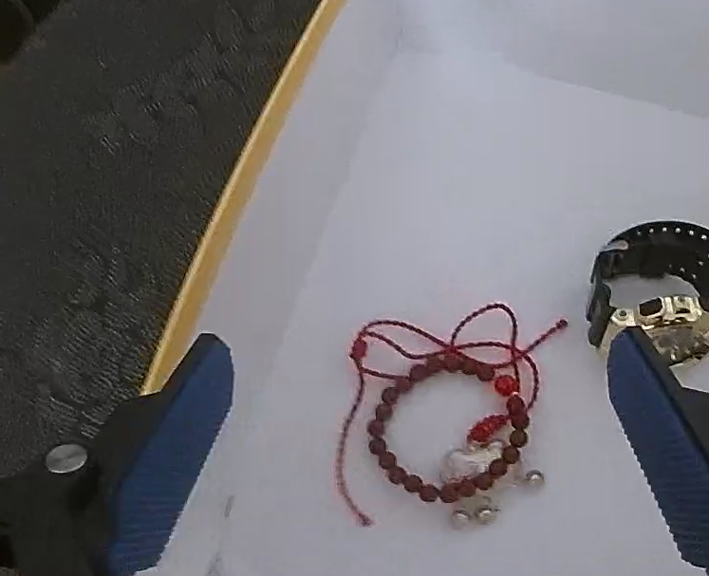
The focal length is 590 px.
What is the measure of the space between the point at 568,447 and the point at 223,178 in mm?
216

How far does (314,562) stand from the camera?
9.02 inches

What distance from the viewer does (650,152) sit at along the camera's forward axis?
27.8 centimetres

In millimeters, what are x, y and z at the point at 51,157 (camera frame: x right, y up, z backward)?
(-188, 72, -318)

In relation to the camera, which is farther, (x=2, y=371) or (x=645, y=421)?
(x=2, y=371)

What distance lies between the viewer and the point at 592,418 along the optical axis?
239mm

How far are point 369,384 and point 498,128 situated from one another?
148 millimetres

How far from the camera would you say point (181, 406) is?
9.4cm

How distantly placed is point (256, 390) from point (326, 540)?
71 millimetres

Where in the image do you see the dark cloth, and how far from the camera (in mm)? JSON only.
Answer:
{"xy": [50, 176], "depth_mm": 313}

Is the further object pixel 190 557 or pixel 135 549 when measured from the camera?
pixel 190 557

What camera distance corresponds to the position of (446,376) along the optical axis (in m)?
0.253

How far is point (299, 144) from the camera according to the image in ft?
0.709

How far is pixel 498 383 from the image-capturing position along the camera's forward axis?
0.245 metres

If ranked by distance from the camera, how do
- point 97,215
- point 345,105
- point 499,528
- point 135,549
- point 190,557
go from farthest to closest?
point 97,215, point 345,105, point 499,528, point 190,557, point 135,549

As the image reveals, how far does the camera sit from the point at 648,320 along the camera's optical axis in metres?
0.210

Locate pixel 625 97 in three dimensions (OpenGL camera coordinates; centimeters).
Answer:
(15.2, 10.4, -28.9)

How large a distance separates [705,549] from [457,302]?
0.199m
